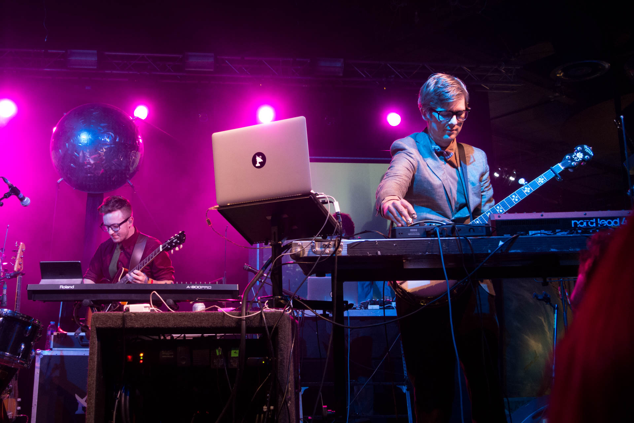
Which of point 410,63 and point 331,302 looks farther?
point 410,63

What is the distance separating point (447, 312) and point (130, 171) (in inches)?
178

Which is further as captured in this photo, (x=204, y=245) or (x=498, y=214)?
(x=204, y=245)

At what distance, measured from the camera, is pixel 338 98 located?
7086 millimetres

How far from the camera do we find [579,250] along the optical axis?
1.72 meters

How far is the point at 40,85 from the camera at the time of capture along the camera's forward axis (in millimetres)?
6754

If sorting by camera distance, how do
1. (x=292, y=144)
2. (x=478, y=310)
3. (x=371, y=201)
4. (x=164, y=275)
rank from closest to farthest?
(x=292, y=144) < (x=478, y=310) < (x=164, y=275) < (x=371, y=201)

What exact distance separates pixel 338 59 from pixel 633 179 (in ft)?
13.1

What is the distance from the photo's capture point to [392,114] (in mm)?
7008

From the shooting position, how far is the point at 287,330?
1.69 meters

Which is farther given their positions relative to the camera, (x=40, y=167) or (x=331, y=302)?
(x=40, y=167)

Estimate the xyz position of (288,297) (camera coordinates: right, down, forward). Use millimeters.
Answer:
(-128, 383, 1939)

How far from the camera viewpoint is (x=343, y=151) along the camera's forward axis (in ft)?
22.8

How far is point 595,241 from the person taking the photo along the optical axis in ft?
3.00

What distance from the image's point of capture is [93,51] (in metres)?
6.20

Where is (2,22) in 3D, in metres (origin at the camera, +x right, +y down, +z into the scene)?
(-4.12, -2.47, 5.74)

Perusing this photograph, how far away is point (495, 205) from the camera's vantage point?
304cm

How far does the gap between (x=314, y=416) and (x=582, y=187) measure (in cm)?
925

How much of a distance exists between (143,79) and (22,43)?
1591 millimetres

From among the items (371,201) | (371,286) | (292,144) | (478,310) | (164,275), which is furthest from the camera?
(371,201)

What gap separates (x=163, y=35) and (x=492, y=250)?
230 inches

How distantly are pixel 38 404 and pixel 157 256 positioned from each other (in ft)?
5.45

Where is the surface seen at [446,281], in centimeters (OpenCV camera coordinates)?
(57, 30, 191)
